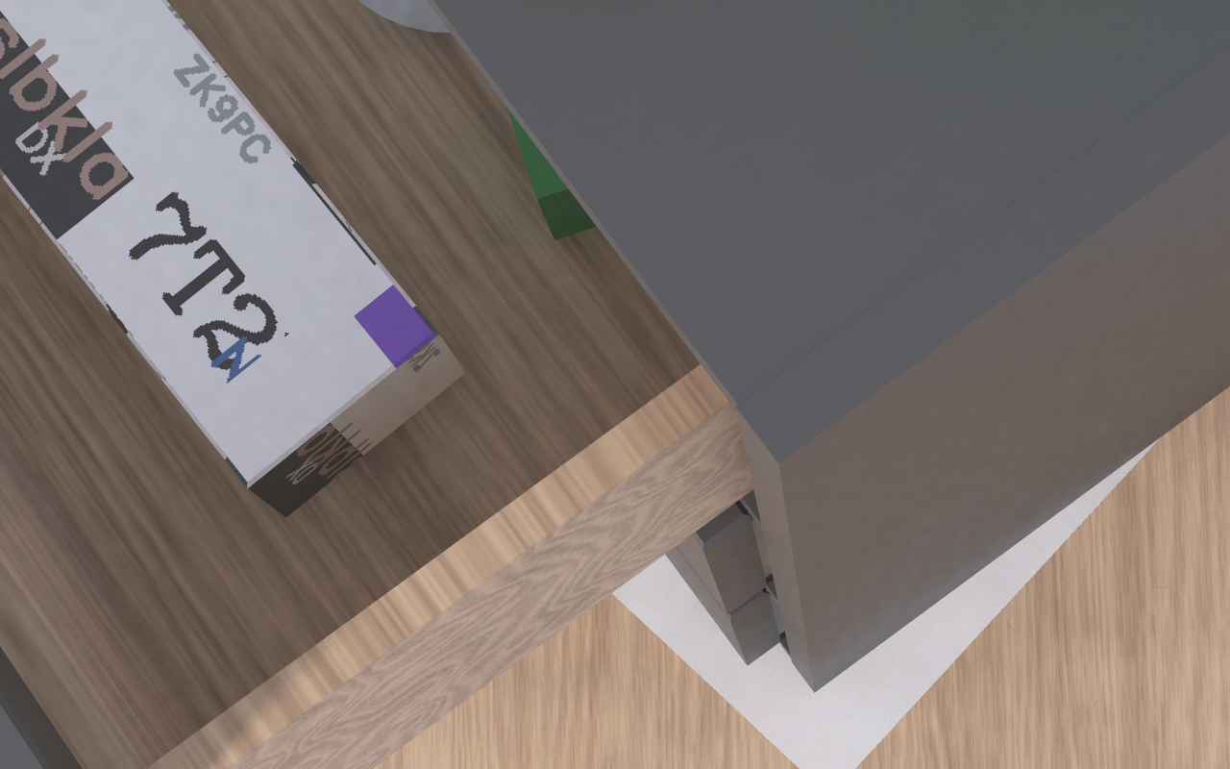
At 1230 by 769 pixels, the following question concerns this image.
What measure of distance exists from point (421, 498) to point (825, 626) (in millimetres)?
154

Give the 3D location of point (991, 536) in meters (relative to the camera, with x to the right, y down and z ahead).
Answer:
(0.101, 0.041, 0.768)

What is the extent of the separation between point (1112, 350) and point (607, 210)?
172 millimetres

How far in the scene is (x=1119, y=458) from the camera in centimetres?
81.6

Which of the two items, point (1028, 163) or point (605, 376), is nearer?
point (1028, 163)

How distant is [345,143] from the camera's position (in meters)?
0.59

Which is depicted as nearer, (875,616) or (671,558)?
(875,616)

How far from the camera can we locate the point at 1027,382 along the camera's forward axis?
540 mm

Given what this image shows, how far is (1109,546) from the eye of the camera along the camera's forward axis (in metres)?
0.84

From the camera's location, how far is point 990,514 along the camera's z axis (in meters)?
0.71

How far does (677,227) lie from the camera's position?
444mm

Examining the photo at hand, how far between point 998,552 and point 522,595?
1.129 feet

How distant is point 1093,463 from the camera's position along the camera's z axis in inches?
30.51

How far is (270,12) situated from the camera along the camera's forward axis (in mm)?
594

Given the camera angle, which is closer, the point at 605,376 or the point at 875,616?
the point at 605,376

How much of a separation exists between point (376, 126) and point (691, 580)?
0.23 m

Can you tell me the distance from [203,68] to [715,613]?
0.913ft

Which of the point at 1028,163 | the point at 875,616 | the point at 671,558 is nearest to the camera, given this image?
the point at 1028,163

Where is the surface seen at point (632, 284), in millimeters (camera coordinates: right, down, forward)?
(4, -20, 577)

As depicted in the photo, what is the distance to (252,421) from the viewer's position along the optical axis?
21.16 inches

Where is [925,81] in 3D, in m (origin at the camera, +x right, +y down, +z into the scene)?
(0.049, -0.047, 0.446)

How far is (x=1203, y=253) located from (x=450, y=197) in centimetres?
15.2

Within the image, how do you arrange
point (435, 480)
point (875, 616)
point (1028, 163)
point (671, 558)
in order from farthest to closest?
point (671, 558) → point (875, 616) → point (435, 480) → point (1028, 163)
